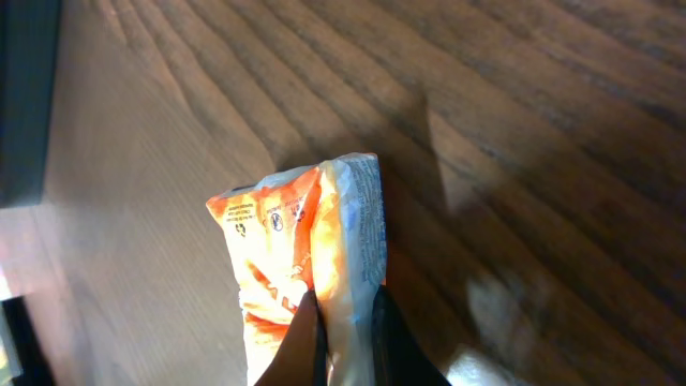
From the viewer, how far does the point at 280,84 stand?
0.118m

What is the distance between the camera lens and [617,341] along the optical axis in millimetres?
68

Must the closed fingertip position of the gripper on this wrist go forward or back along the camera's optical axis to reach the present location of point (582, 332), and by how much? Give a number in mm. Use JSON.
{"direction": "back", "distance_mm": 24}

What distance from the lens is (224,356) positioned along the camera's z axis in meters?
0.158

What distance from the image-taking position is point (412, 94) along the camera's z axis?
8.9 cm

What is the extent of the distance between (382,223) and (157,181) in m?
0.142

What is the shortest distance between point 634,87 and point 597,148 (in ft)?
0.039

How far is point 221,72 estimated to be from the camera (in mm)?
138

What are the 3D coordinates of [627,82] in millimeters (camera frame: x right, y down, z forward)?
(53, -20, 63)

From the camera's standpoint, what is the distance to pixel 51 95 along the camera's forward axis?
0.279 m

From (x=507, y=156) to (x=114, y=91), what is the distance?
220 mm

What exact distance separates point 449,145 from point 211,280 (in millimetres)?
124

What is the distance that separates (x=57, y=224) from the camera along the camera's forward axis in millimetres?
307

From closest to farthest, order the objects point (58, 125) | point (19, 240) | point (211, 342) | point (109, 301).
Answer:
point (211, 342)
point (109, 301)
point (58, 125)
point (19, 240)

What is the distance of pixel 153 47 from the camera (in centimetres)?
17.0

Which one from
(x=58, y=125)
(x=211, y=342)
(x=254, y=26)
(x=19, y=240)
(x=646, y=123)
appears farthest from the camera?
(x=19, y=240)

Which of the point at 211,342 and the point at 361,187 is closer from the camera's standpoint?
the point at 361,187

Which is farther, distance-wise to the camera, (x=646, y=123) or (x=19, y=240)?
(x=19, y=240)

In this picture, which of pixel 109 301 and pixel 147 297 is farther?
pixel 109 301

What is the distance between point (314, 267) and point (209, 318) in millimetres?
108

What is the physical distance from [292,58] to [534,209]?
0.085 m

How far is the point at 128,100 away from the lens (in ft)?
0.636

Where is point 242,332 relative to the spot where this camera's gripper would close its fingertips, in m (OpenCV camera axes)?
(-0.041, 0.025, 0.052)

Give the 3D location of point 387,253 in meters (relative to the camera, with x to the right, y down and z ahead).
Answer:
(0.013, 0.018, 0.098)

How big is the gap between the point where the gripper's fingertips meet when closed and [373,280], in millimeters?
21

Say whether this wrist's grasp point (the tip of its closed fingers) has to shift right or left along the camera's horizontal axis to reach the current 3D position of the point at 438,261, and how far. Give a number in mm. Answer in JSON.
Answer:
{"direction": "right", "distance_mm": 26}

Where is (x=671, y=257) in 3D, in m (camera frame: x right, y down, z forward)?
(0.060, 0.012, 0.062)
